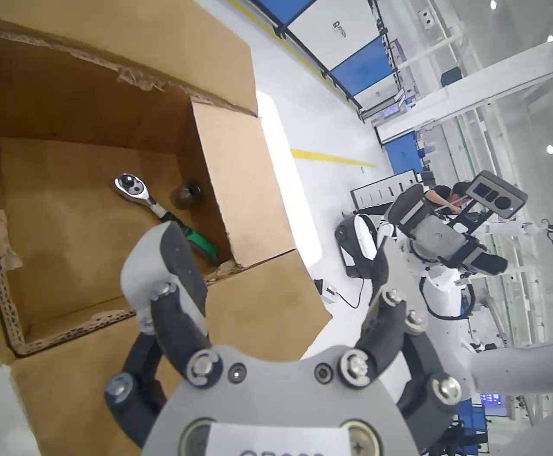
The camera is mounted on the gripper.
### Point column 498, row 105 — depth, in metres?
About 4.196 metres

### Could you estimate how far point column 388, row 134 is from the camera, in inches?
About 202.1 inches

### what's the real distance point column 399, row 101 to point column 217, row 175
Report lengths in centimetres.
About 570.0 centimetres

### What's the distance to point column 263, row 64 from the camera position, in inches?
About 80.9 inches

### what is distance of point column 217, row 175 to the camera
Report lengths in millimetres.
About 258 millimetres

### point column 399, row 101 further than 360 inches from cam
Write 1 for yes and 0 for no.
0

